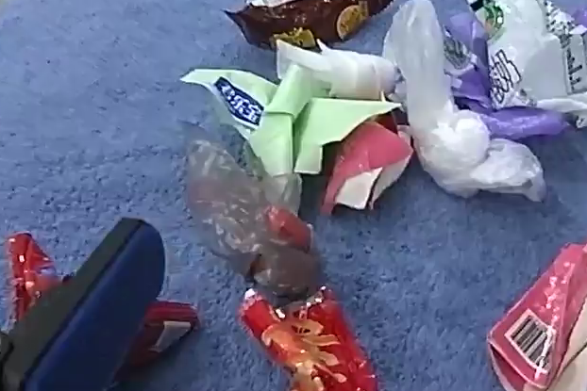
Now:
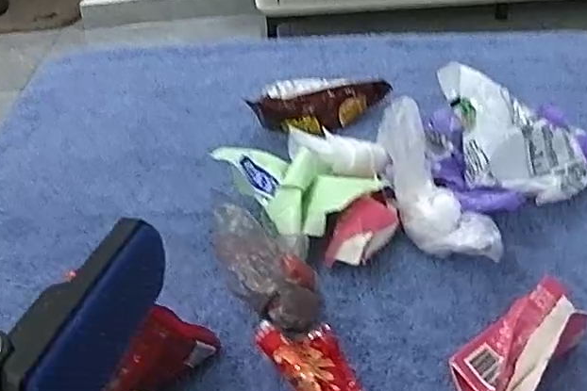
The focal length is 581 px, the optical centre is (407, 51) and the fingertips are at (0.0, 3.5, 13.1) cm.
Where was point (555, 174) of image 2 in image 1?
out of view
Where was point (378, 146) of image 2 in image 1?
[385, 60]
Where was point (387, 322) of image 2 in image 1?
[402, 282]
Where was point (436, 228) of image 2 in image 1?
[460, 161]
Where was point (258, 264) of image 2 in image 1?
[239, 214]
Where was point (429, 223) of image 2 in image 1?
[452, 155]
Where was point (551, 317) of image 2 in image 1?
out of view
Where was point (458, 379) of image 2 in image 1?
[496, 358]
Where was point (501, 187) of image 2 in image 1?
[536, 107]
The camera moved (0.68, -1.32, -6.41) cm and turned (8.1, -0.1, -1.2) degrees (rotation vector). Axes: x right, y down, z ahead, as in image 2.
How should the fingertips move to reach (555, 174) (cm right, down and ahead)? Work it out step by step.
Match in image 1: out of view, so can't triangulate
Depth ≈ 35.4 cm
Right of the camera ≈ 9.4 cm
Down from the camera ≈ 7.8 cm
From the fingertips = (right, down, depth) - fingertips = (9.4, 7.8, 35.4) - (0.0, 3.5, 13.1) = (9.4, 4.3, 22.3) cm
Between the fingers? no
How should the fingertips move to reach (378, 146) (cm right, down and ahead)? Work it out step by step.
Match in image 1: (385, 60)
Lens distortion: small
Corrected for the turn = (385, 60) rotated by (-8.1, 0.1, 1.2) degrees = (385, 142)
Parallax in x = 385 - 378 = 7 px, too small to triangulate
Depth ≈ 37.1 cm
Right of the camera = (x - centre x) × depth / focal length = (378 - 407) × 37.1 / 581 = -1.9 cm
Down from the camera = (y - centre y) × depth / focal length = (146 - 51) × 37.1 / 581 = 6.1 cm
From the fingertips = (right, down, depth) - fingertips = (-1.9, 6.1, 37.1) - (0.0, 3.5, 13.1) = (-1.9, 2.6, 24.0) cm
Between the fingers? no
